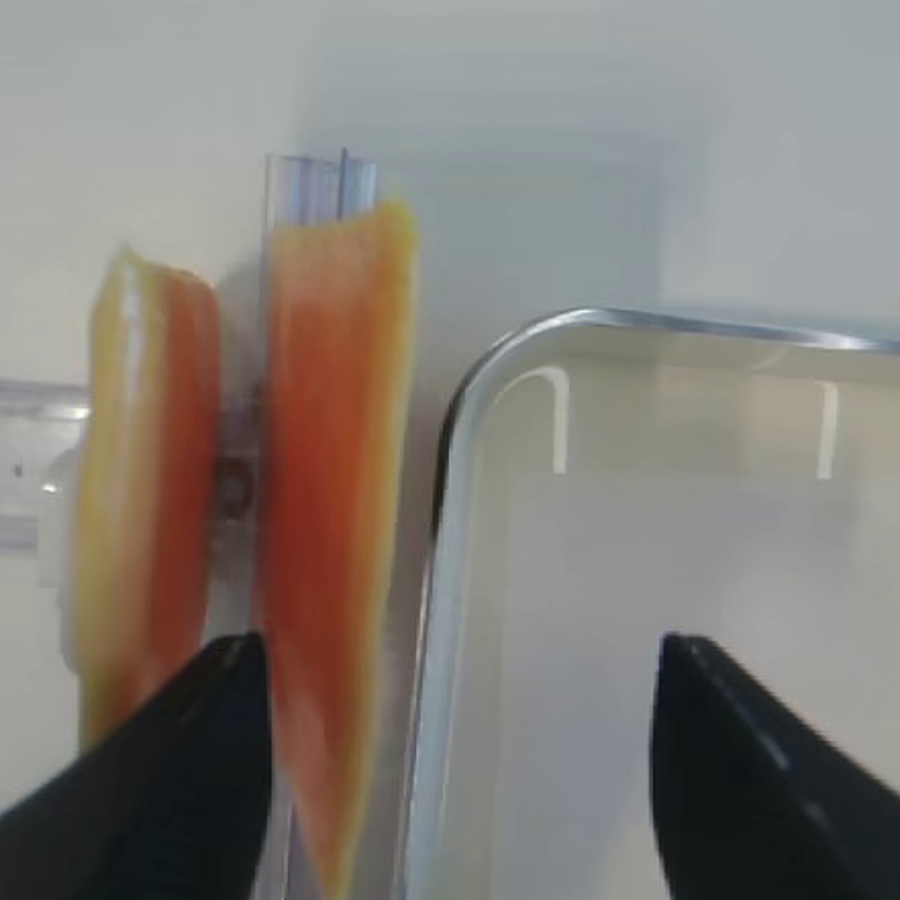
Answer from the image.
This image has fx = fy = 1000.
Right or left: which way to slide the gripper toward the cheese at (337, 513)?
Confirmed: left.
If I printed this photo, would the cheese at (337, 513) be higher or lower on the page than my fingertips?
In the photo, the cheese at (337, 513) appears higher than the fingertips.
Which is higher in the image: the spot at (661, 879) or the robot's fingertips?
In the image, the robot's fingertips appear higher than the spot at (661, 879).
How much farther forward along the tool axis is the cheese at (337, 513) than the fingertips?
Close to 0.9 centimetres.
